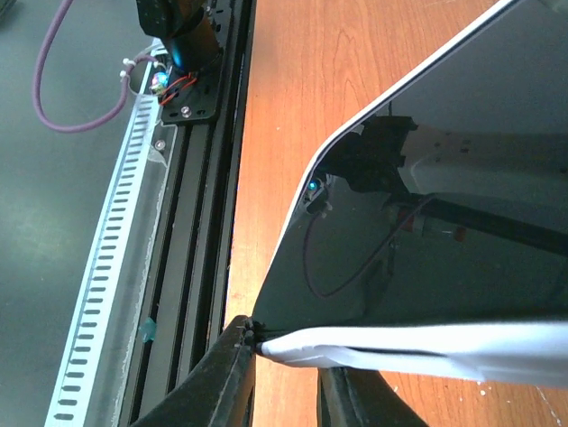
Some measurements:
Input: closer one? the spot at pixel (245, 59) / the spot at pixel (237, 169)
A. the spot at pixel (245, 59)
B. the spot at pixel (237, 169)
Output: B
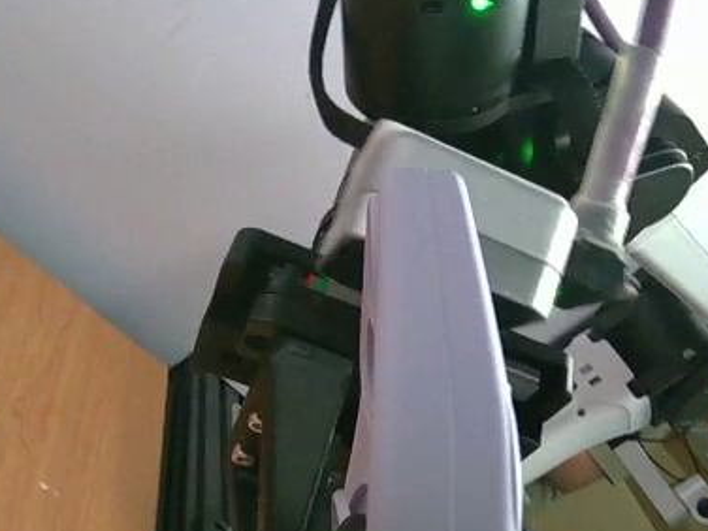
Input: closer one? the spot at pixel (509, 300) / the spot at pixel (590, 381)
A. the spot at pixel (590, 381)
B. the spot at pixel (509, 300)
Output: B
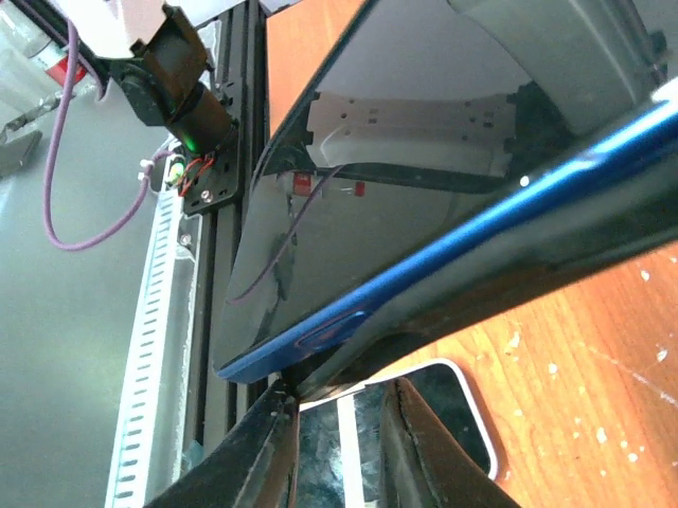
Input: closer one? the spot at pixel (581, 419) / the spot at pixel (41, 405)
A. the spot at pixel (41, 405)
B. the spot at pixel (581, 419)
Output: B
